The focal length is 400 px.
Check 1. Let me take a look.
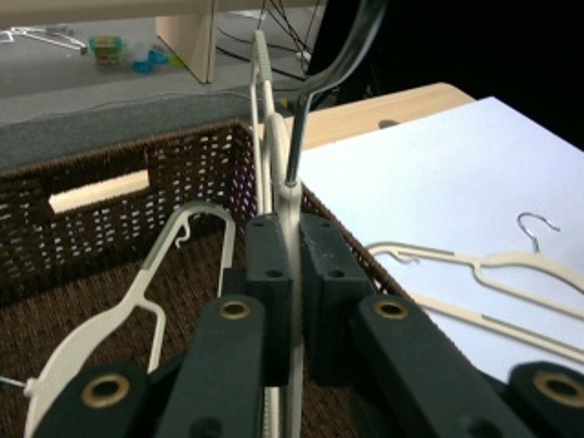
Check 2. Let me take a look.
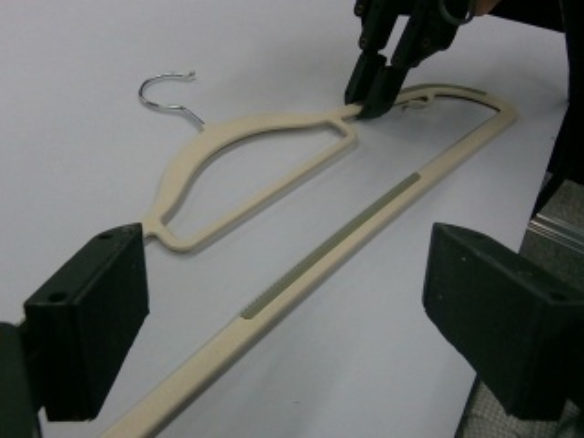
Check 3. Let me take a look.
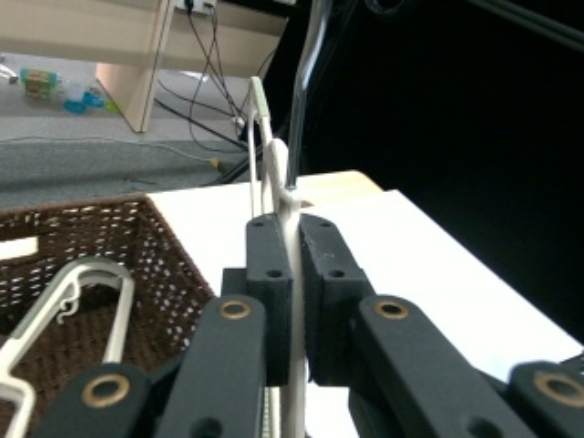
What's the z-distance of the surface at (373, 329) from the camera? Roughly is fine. 0.07 m from the camera.
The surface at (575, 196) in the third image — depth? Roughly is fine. 1.07 m, roughly.
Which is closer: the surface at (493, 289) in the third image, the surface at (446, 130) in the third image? That would be the surface at (493, 289) in the third image.
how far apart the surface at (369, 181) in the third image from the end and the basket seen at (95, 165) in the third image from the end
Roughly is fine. approx 0.34 m
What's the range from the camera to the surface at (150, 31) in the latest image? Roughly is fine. The camera is 1.52 m from the surface at (150, 31) in the latest image.
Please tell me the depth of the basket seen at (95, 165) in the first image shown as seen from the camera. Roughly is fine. Depth: 0.28 m.
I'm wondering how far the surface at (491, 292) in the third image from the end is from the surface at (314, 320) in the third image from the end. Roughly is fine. Just about 0.41 m.
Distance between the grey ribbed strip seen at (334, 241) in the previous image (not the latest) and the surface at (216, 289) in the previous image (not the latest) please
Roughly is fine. Best guess: 0.07 m.
